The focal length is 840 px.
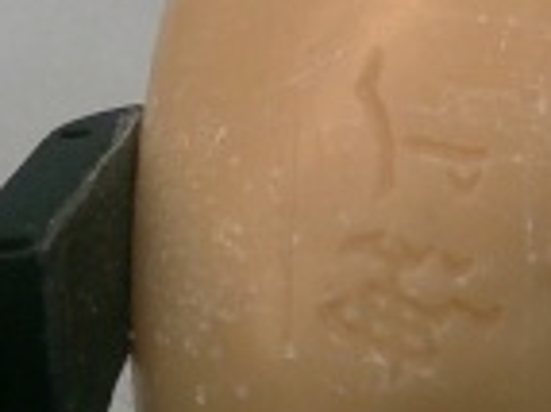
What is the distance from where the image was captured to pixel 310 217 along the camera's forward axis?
0.270 feet

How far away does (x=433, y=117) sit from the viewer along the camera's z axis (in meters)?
0.083

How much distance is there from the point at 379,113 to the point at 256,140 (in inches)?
0.51

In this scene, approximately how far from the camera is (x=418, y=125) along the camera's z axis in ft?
0.271

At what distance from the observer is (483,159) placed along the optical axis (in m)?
0.082

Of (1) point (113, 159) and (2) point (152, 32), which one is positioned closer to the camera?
(1) point (113, 159)

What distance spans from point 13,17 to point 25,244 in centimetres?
13.0

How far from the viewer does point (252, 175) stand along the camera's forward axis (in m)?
0.085

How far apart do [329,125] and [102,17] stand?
122 millimetres

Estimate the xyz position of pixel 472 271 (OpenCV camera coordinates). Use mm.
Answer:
(19, 6, 80)

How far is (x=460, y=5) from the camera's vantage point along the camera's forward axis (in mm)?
86

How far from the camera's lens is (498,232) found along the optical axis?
0.267 ft

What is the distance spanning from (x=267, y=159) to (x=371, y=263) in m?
0.015

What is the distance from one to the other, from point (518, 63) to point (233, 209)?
0.033 meters

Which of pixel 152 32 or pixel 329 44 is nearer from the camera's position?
pixel 329 44

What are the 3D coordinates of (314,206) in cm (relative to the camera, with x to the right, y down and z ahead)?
(0.4, 0.0, 8.2)

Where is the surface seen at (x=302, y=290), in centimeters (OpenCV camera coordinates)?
(0.3, 0.8, 8.1)

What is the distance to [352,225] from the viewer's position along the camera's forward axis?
0.081 meters

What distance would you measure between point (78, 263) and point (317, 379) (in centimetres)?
2.5

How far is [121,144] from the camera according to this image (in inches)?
3.76

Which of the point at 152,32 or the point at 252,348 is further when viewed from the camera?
the point at 152,32
